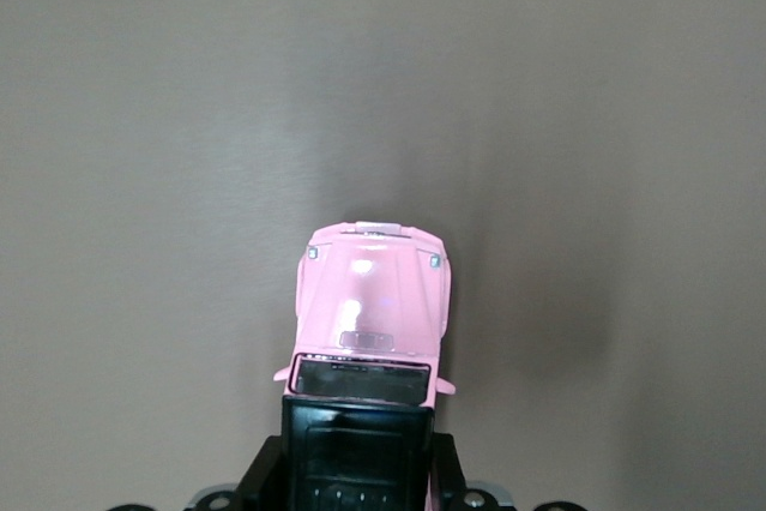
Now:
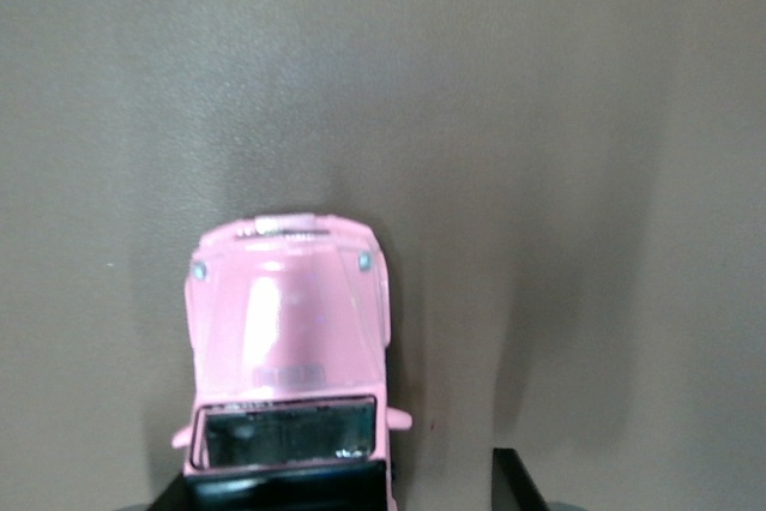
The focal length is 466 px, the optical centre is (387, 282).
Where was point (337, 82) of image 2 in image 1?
out of view
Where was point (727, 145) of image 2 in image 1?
out of view
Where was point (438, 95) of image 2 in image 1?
out of view
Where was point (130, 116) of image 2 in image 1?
out of view
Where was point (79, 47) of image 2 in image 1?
out of view
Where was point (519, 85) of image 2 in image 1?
out of view
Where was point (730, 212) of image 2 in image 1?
out of view
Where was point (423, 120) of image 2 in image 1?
out of view
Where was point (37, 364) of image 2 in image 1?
out of view
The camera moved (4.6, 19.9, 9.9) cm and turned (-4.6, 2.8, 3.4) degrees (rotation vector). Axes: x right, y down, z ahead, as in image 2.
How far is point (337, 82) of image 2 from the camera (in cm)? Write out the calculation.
In image 1: out of view, so can't triangulate
Depth ≈ 13.0 cm
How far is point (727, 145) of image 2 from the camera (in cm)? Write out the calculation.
In image 1: out of view, so can't triangulate
Depth ≈ 14.1 cm
